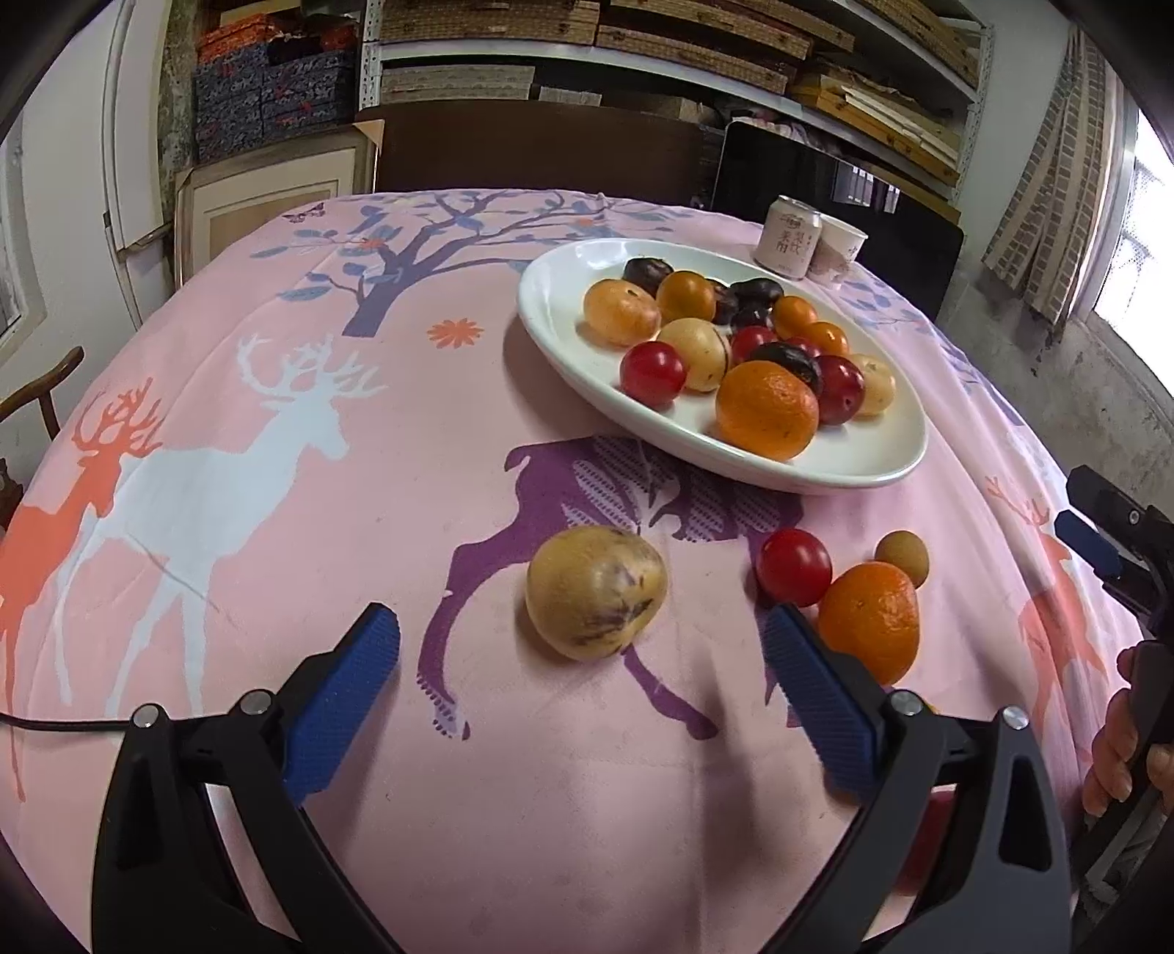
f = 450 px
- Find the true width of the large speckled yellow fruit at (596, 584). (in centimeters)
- ~3.6 cm
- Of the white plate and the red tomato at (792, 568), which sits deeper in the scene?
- the white plate
